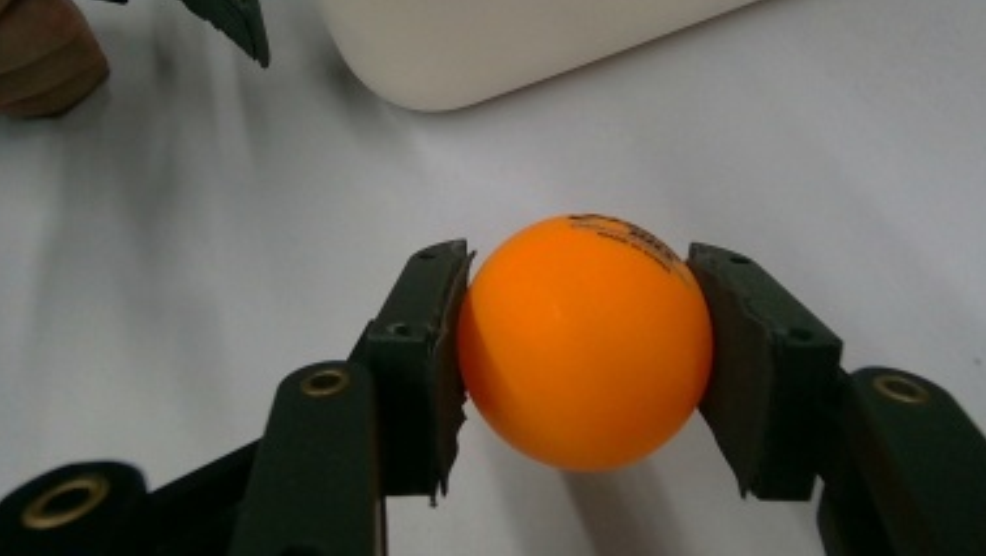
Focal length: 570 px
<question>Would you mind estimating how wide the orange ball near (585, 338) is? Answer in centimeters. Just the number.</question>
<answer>3.3</answer>
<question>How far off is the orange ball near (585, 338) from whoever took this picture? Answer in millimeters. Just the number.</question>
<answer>64</answer>
